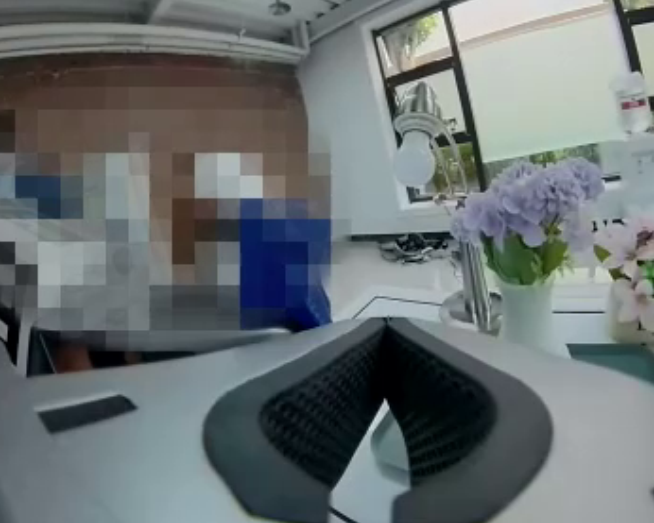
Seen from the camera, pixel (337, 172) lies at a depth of 3.59 m.
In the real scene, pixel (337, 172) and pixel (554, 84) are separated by 2.73 m, point to point.
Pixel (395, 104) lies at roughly 2.90 m from the camera.
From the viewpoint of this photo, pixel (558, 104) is 1.80 m away.
